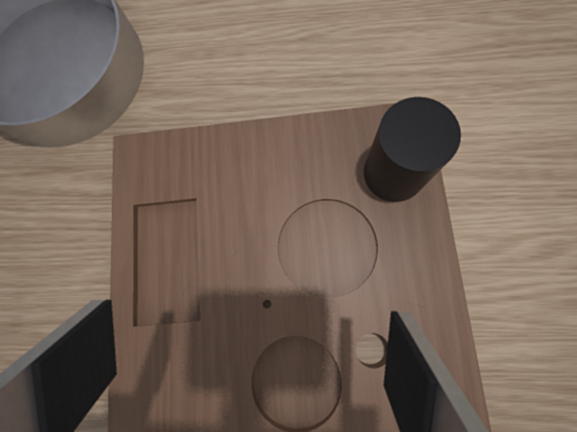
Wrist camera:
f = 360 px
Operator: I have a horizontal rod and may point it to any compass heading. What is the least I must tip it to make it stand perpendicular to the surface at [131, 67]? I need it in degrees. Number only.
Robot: 1
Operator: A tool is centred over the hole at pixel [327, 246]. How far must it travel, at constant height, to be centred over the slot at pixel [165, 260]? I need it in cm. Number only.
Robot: 8.2
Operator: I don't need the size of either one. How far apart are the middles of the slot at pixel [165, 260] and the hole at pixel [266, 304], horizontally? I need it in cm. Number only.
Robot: 5.6
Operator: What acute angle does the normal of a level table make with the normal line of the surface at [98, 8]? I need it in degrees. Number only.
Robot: 1
